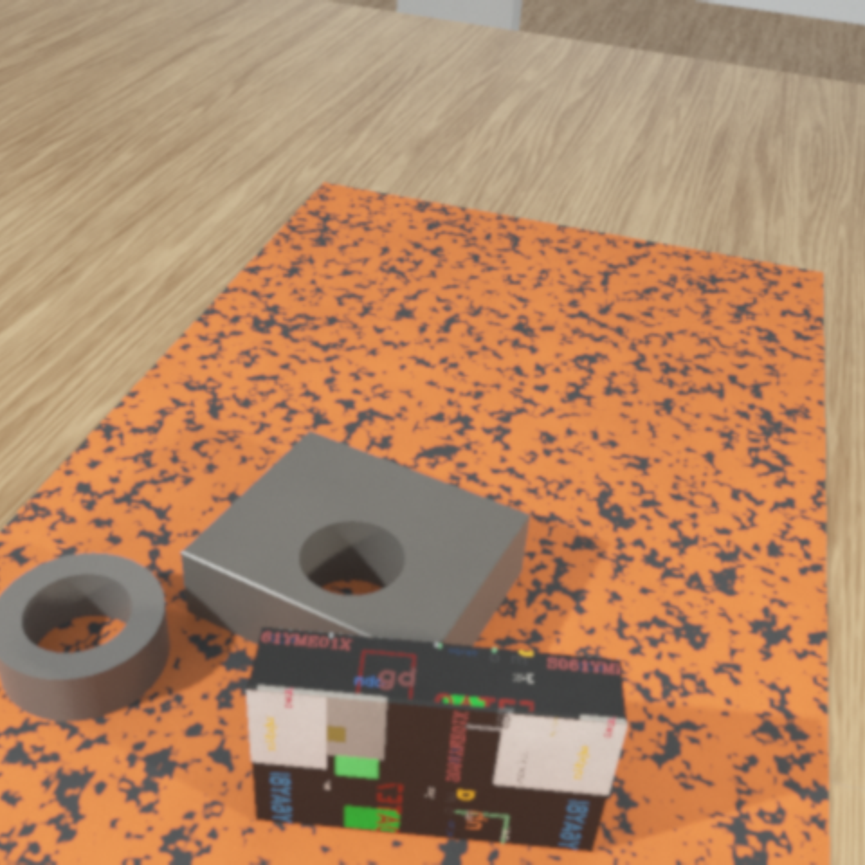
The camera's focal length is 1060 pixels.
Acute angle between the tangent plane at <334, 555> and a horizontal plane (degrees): 90
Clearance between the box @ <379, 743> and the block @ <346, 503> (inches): 0.7
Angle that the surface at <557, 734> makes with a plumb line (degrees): 0
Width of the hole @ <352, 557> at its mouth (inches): 1.3
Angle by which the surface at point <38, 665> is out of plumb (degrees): 90
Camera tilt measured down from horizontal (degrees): 37
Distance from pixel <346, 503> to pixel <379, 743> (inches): 4.1
